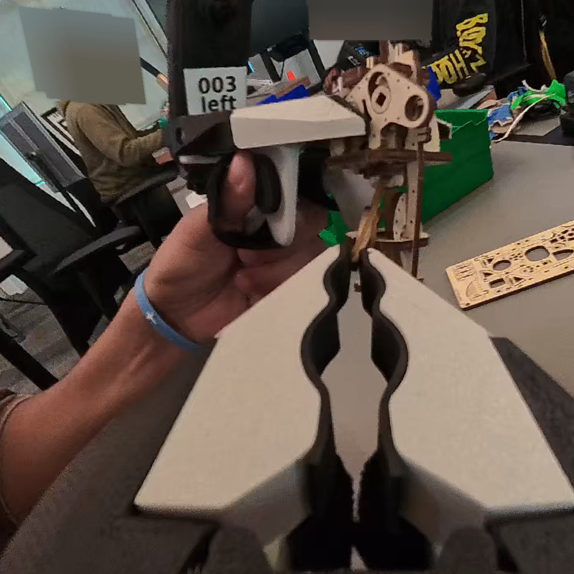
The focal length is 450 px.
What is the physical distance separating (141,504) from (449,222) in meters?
0.62

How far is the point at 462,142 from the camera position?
0.62 m

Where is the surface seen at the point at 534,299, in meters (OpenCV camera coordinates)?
(0.251, 0.012, 0.418)

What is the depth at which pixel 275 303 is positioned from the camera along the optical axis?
0.11m

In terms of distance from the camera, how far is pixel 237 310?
28.5 cm

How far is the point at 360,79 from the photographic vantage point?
0.16 meters

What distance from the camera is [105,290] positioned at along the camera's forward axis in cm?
131.2

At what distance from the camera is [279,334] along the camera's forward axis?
9.7cm

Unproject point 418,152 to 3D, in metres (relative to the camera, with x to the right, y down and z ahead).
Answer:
(0.050, -0.049, 0.162)

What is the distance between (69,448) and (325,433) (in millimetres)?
337

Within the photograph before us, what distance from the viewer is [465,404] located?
0.07m

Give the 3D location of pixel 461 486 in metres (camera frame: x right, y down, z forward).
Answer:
(0.026, 0.029, 0.062)

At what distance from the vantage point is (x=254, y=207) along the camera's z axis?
22.5 cm

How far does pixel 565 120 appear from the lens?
65.5 centimetres
